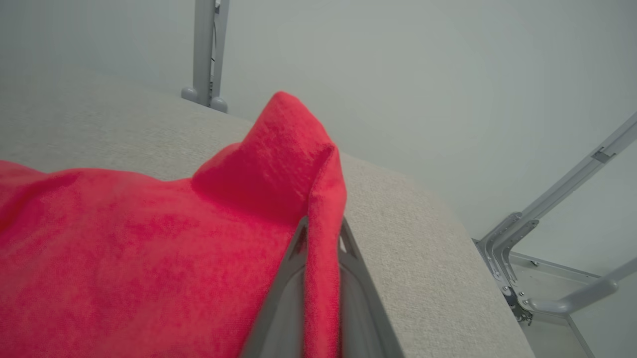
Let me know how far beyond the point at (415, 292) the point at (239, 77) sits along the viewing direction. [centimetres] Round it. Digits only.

37

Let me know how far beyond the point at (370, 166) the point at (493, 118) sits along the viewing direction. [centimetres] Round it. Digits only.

22

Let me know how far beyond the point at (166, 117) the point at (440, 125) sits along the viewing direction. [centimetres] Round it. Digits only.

35

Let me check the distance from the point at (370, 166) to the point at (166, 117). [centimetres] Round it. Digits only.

27

